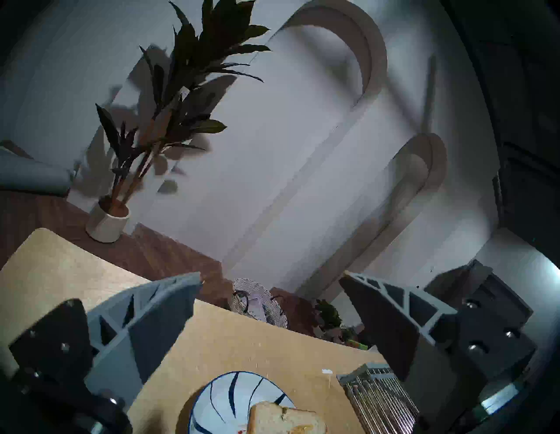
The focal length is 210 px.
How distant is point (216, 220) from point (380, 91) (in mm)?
1589

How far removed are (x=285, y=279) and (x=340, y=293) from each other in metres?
0.652

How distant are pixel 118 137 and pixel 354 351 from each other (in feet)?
4.506

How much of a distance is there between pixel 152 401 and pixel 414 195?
2662 mm

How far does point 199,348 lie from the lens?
1.066 ft

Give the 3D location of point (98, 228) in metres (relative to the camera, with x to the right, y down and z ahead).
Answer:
(-1.036, 0.074, 1.109)

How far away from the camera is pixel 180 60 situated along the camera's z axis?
88.1 centimetres

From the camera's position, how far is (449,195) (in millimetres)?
2116

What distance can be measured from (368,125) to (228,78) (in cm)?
102.3

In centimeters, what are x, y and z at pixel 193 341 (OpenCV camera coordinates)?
(-13.7, 20.9, 33.0)

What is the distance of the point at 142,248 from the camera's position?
139.3cm

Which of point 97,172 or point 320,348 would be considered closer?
point 320,348

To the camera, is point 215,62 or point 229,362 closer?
point 229,362

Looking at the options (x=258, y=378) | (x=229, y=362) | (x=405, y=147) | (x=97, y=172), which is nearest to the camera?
(x=258, y=378)

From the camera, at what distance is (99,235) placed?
3.704ft

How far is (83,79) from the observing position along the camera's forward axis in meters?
1.026

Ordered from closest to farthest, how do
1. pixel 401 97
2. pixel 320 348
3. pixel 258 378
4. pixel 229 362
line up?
pixel 258 378, pixel 229 362, pixel 320 348, pixel 401 97

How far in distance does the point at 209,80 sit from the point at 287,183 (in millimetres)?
935

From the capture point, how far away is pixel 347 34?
133.9 cm

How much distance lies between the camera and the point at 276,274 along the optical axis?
1921 millimetres

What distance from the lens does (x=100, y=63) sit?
3.348 ft

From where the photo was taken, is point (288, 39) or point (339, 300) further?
point (339, 300)

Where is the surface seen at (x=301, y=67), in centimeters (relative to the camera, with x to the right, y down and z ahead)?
(17.1, -102.9, 138.4)
